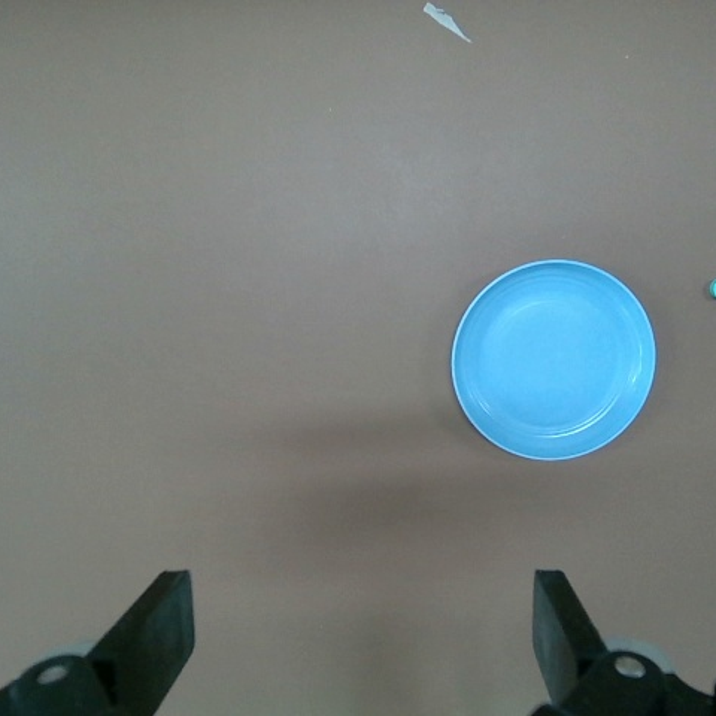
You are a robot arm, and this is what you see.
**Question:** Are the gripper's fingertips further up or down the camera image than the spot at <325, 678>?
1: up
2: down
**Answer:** 1

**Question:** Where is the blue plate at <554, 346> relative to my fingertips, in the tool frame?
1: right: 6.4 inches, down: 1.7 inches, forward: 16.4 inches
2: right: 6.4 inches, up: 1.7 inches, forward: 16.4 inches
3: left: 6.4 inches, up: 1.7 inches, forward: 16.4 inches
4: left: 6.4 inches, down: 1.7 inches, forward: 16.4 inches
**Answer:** 2

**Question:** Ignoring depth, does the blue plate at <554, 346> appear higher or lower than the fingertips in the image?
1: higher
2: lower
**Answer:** 1

